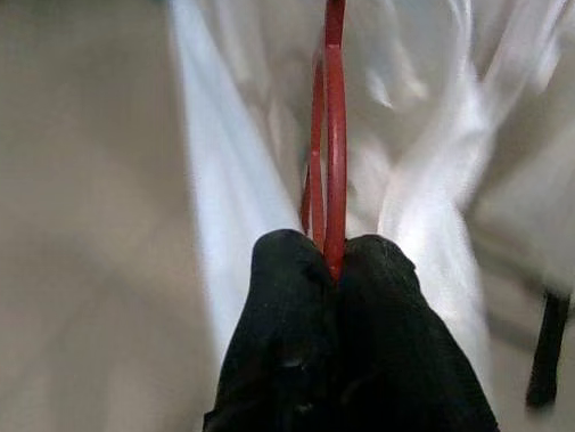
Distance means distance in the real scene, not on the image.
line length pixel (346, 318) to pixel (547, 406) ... 101 cm.
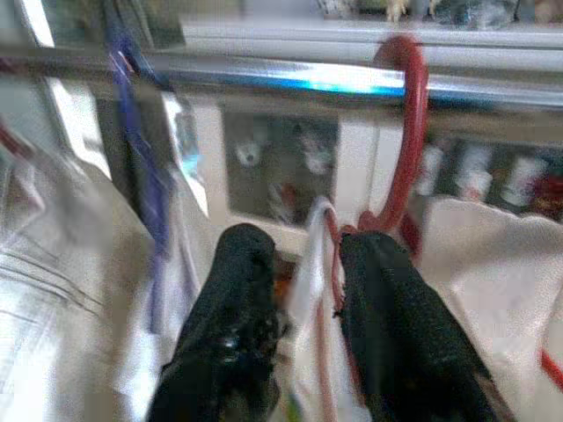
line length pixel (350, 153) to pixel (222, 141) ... 31 cm.
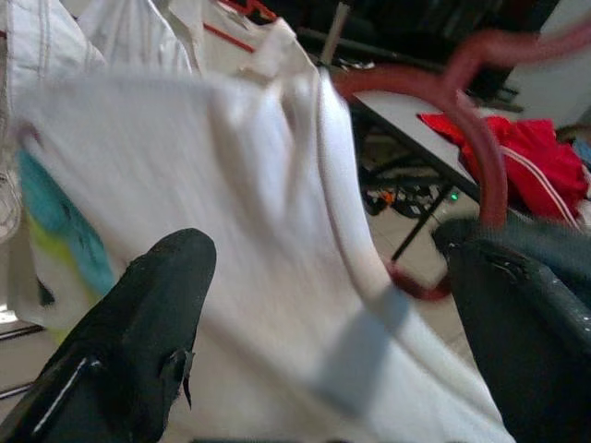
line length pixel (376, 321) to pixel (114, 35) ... 49 cm.
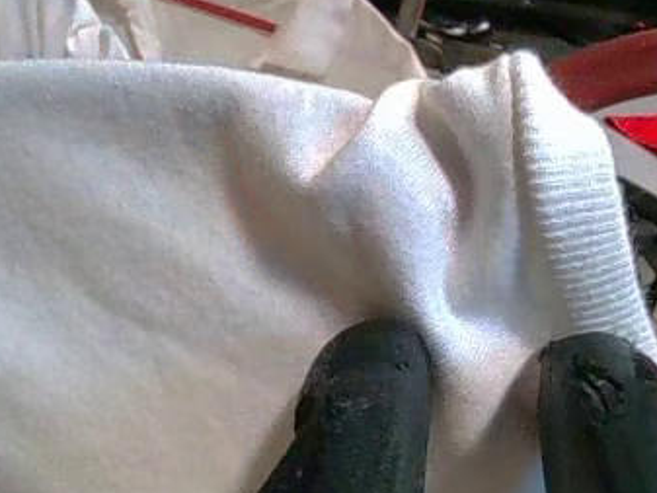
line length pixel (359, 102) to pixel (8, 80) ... 5 cm.
